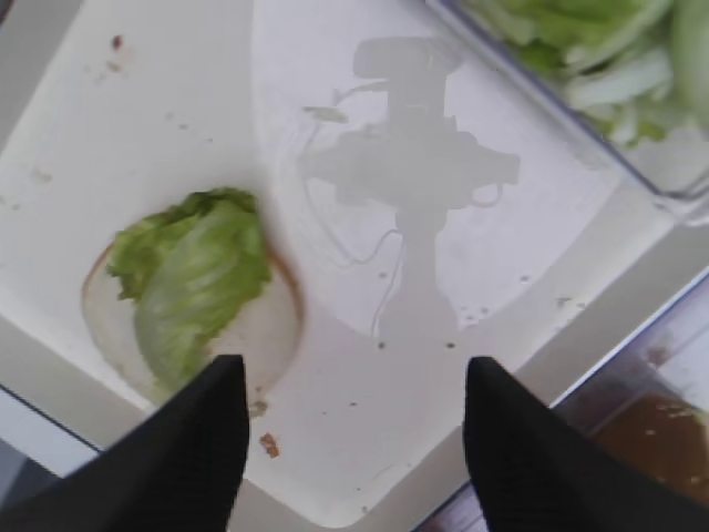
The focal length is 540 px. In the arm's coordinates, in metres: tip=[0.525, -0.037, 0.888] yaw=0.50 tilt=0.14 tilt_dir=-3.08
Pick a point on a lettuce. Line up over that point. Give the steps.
Lettuce: pixel (191, 263)
Where the gripper would land: (388, 243)
Error right in the image ≈ -0.071 m
Error up in the image ≈ 0.000 m
Image right, in the arm's axes = (cos(yaw), sin(yaw)) = (cos(0.50), sin(0.50)) = (0.878, 0.479)
Image up, in the arm's axes = (-sin(yaw), cos(yaw)) = (-0.479, 0.878)
Move = error right × image right + error up × image up = -0.071 × (0.878, 0.479) + 0.000 × (-0.479, 0.878) = (-0.062, -0.034) m
Target = tip + move = (0.525, -0.037) + (-0.062, -0.034) = (0.463, -0.071) m
Distance to move = √((-0.062)² + (-0.034)²) = 0.071 m
Lined up already (within 0.02 m)? 0.071 ≥ 0.02, so no
